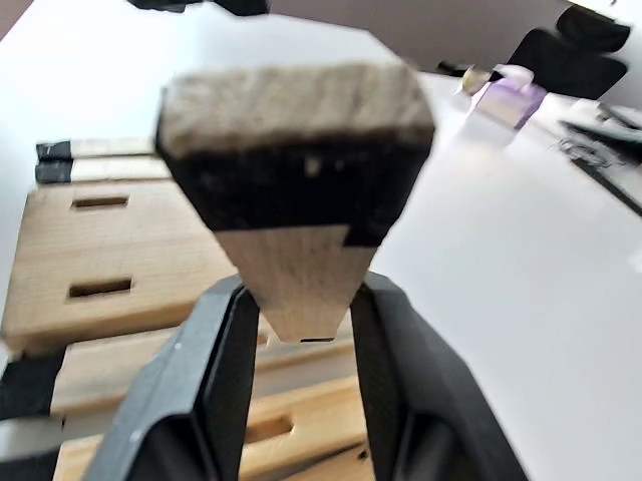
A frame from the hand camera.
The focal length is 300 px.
What's the as-the-crow-flies distance from the point at 404,327 to the point at 342,254? Measure in mm. Number only.
22

What's the as-the-crow-flies distance from the point at 250,369 to the point at 410,325? Measure in mm. Number only.
42

What's the as-the-crow-flies distance from the point at 367,407 to the point at 496,132? Measure in mm. Number only.
600

Does the point at 496,132 fall at a range of less than 950 millimetres from the camera? Yes or no?
yes

Tell me the distance between the camera and the point at 410,325. Measure in mm. Number only.
66

How far is the point at 367,407 from where the picture was taken? Measure in mm. Number only.
75

